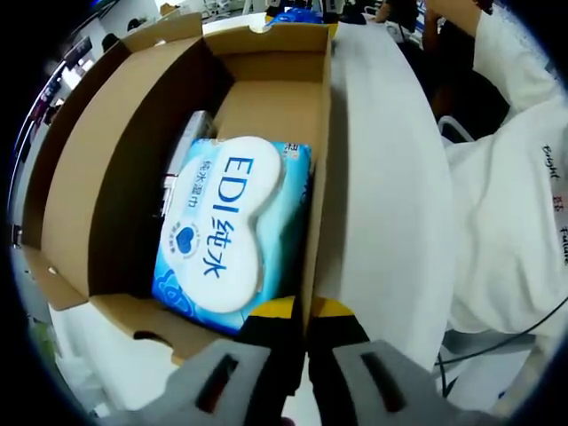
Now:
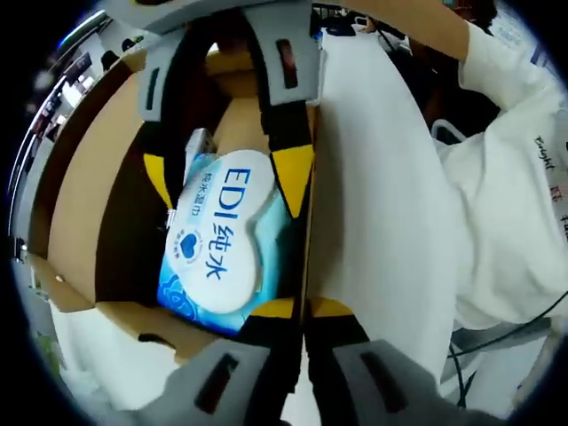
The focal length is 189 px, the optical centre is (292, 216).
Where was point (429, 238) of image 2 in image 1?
[430, 238]
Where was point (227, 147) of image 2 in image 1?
[228, 133]
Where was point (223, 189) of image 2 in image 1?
[223, 179]
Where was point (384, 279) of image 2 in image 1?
[384, 277]
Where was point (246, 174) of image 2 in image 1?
[248, 164]
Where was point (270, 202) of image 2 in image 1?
[274, 196]
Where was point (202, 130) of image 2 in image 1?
[202, 113]
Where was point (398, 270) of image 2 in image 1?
[399, 269]
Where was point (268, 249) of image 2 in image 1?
[271, 247]
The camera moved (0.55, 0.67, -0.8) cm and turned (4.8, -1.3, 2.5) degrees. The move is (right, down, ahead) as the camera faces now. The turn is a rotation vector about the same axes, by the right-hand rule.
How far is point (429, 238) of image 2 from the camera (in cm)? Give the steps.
Match in image 1: (430, 238)
Lens distortion: too large to triangulate
Estimated depth ≈ 16.6 cm
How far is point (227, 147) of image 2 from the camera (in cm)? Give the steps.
Match in image 1: (228, 133)
Lens distortion: too large to triangulate
Estimated depth ≈ 20.8 cm
